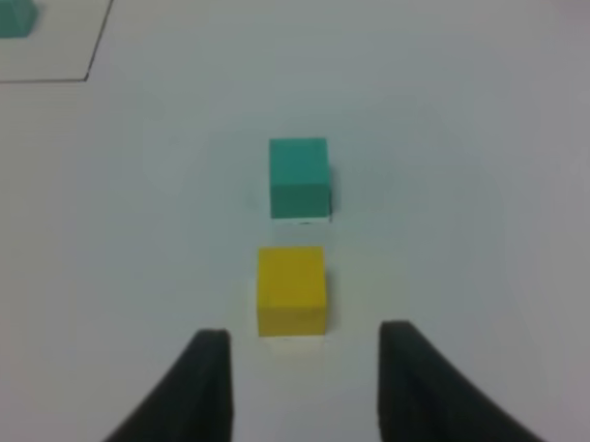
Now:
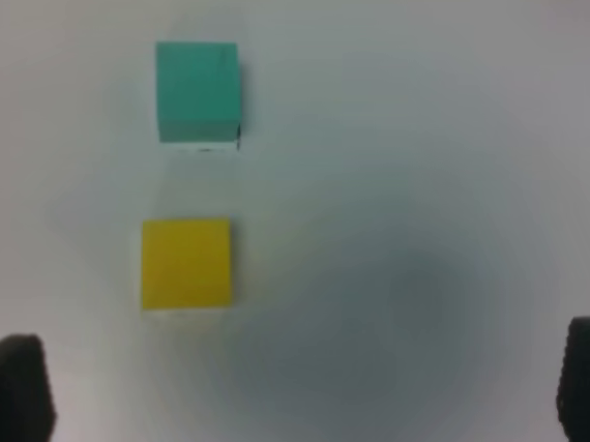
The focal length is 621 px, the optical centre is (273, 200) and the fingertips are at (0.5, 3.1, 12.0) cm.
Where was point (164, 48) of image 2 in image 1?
[274, 143]
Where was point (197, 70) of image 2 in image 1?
[297, 155]
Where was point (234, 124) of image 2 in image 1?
[325, 191]
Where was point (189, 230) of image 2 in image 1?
[293, 252]
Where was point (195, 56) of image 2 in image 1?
[296, 147]
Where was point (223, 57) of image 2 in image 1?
[316, 147]
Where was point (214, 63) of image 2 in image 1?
[310, 151]
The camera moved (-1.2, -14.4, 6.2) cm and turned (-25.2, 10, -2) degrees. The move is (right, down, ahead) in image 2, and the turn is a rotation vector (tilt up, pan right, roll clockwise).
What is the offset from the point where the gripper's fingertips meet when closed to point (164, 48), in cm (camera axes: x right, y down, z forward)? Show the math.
In image 1: (274, 143)
Lens distortion: small
With the camera's turn undone = (274, 143) rotated by (25.2, -10, 2) degrees = (162, -171)
Shift in y = -171 - 48 = -219 px
Pixels from centre = -171 - 200 = -371 px
Depth = (focal length * move down - pixels from centre * move ahead) / shift = (621 * (-14.4) - (-371) * 6.2) / (-219) = (-8942.4 - (-2300.2)) / (-219) = -6642.2 / (-219) = 30.3 cm
Right of the camera = (x - centre x) * depth / focal length = (164 - 273) * 30.3 / 621 = -5.3 cm
Down from the camera = (y - centre y) * depth / focal length = (48 - 200) * 30.3 / 621 = -7.4 cm
From the fingertips = (right, down, depth) - fingertips = (-5.3, -7.4, 30.3) - (0.5, 3.1, 12.0) = (-5.8, -10.5, 18.3) cm
Between the fingers? no
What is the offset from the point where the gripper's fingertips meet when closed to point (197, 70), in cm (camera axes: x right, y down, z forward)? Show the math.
In image 1: (297, 155)
Lens distortion: small
With the camera's turn undone = (297, 155) rotated by (25.2, -10, 2) degrees = (189, -153)
Shift in y = -153 - 70 = -223 px
Pixels from centre = -153 - 200 = -353 px
Depth = (focal length * move down - pixels from centre * move ahead) / shift = (621 * (-14.4) - (-353) * 6.2) / (-223) = (-8942.4 - (-2188.6)) / (-223) = -6753.8 / (-223) = 30.3 cm
Right of the camera = (x - centre x) * depth / focal length = (197 - 273) * 30.3 / 621 = -3.7 cm
Down from the camera = (y - centre y) * depth / focal length = (70 - 200) * 30.3 / 621 = -6.3 cm
From the fingertips = (right, down, depth) - fingertips = (-3.7, -6.3, 30.3) - (0.5, 3.1, 12.0) = (-4.2, -9.4, 18.3) cm
Between the fingers? no
